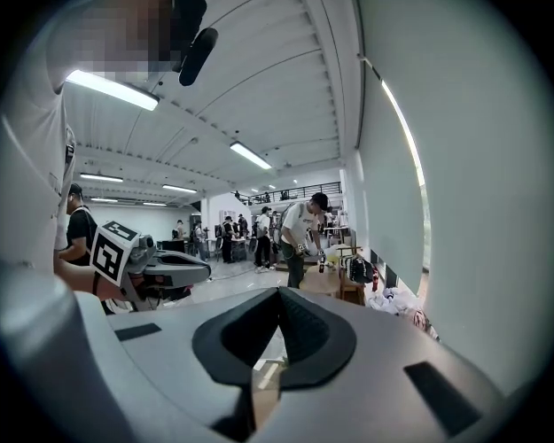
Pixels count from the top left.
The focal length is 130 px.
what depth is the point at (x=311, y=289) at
roughly 58.0 inches
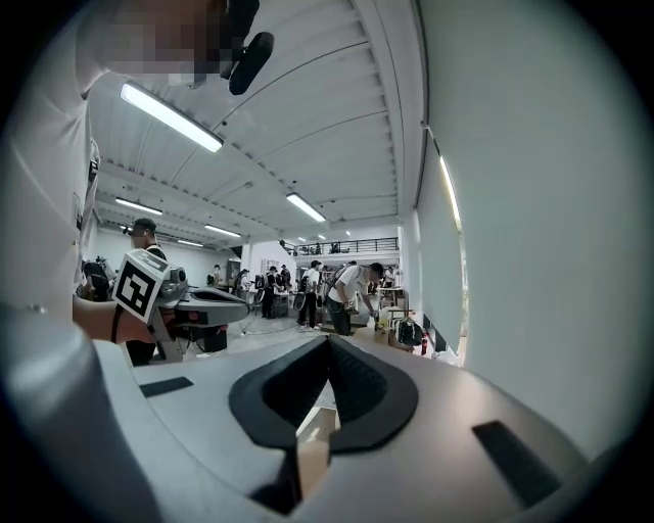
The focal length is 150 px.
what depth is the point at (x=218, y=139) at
roughly 43.4 inches
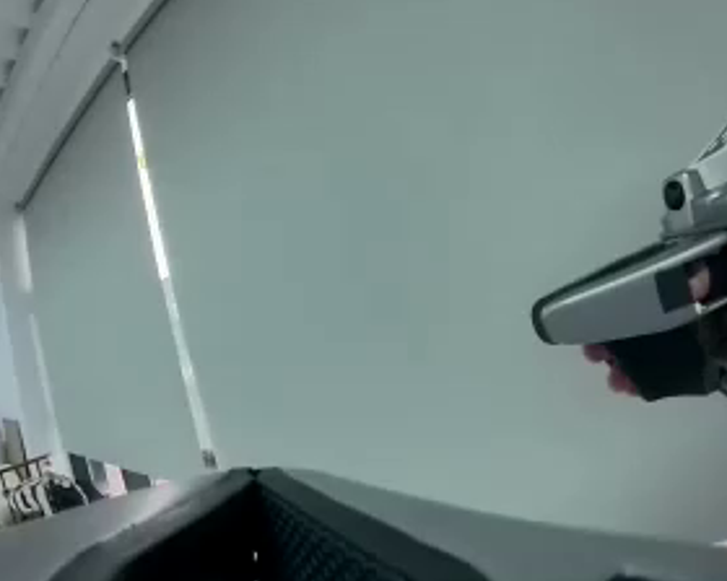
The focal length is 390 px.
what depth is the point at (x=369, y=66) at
roughly 34.3 inches
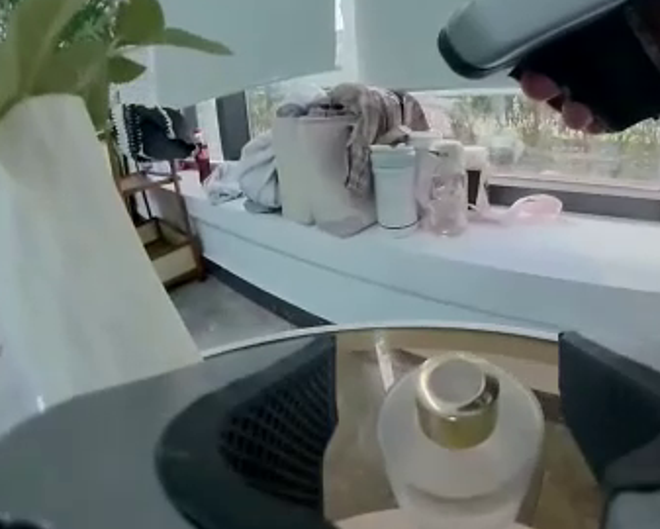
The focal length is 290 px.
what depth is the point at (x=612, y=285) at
roughly 12.2 inches
